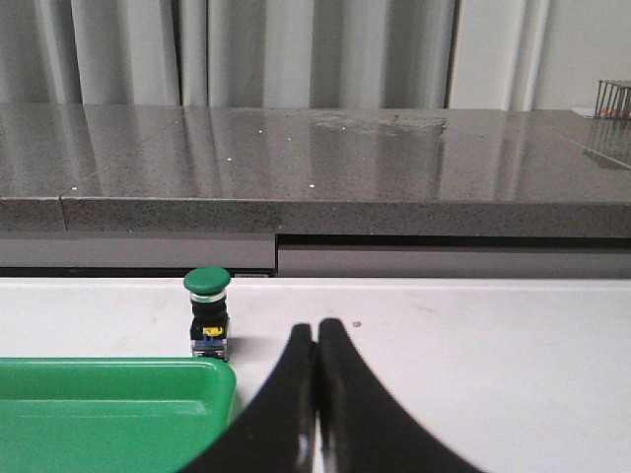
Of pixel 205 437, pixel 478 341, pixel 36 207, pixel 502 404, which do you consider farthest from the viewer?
pixel 36 207

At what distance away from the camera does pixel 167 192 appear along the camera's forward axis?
53.8cm

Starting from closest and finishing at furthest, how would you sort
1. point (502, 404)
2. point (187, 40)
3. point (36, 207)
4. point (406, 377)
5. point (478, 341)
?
point (502, 404) → point (406, 377) → point (478, 341) → point (36, 207) → point (187, 40)

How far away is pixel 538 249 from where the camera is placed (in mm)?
560

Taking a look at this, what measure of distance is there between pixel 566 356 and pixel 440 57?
30.96 inches

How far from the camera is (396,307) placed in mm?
508

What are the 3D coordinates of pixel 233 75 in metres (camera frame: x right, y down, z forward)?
(-0.174, -0.330, 1.074)

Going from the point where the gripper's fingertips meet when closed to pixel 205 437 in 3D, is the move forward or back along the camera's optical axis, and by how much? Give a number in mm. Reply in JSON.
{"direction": "forward", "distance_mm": 234}

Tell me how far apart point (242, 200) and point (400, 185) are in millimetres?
189

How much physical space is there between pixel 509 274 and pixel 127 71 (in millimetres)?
911

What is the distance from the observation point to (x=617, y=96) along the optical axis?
1051mm

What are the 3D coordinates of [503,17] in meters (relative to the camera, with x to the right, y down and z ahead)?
(0.400, -0.435, 1.025)

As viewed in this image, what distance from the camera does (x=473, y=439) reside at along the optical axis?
351 millimetres

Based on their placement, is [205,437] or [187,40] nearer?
[205,437]

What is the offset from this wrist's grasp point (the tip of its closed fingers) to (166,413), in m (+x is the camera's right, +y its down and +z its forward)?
(-0.114, 0.111, 0.254)

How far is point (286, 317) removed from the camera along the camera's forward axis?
1.601ft

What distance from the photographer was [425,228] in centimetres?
53.2

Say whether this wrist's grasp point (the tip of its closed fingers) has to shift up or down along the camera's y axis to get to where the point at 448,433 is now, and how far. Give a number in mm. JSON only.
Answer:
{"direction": "down", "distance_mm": 119}

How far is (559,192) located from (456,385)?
0.918 ft

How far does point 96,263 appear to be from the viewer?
0.562 m

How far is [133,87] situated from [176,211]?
68.1cm

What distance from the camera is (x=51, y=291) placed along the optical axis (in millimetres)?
531

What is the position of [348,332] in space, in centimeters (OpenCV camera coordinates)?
(3.5, 10.3, 46.6)

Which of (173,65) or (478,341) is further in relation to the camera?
(173,65)

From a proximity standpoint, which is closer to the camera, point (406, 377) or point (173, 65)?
point (406, 377)

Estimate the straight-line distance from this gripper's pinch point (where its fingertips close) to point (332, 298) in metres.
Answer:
0.411

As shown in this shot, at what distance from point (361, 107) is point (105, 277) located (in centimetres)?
72.1
